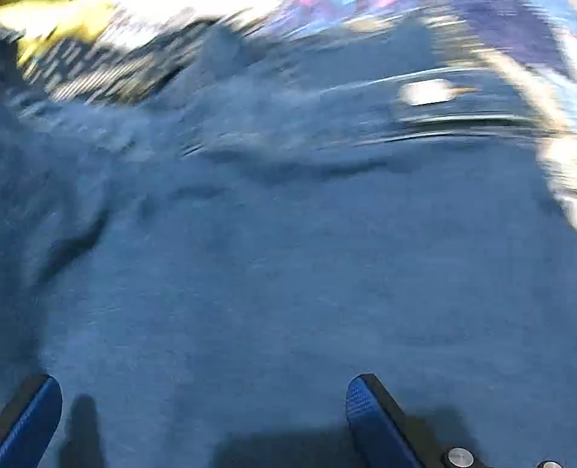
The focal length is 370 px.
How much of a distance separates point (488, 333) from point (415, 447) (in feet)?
0.262

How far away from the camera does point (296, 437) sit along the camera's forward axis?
4.47 inches

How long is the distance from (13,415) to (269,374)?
3.46 inches

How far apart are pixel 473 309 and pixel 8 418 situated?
166mm

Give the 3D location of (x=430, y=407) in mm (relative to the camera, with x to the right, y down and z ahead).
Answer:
(55, 60, 119)

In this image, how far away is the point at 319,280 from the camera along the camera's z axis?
153 mm

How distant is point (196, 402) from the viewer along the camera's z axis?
12.1 cm

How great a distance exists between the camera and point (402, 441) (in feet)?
0.258

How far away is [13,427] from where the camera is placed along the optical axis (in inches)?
2.44

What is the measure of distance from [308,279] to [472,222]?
8.3 centimetres

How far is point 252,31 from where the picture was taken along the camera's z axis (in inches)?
14.35

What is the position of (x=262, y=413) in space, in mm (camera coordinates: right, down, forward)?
(-7, 62, 119)

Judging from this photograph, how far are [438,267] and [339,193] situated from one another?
5.7 centimetres

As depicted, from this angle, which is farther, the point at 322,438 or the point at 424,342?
the point at 424,342

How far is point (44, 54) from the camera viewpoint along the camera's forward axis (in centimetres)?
32.9

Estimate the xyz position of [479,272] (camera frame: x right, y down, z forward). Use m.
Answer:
(0.085, 0.014, 0.149)

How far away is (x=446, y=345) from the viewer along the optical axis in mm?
133

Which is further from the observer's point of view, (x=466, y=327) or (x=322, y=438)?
(x=466, y=327)

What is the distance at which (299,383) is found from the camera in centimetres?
12.6

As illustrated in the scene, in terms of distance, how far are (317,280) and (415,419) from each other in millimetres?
76

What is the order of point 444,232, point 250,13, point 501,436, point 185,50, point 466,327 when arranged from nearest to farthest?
point 501,436, point 466,327, point 444,232, point 185,50, point 250,13

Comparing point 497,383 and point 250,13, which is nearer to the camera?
point 497,383

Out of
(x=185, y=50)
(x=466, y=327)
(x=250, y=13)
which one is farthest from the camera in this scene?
(x=250, y=13)
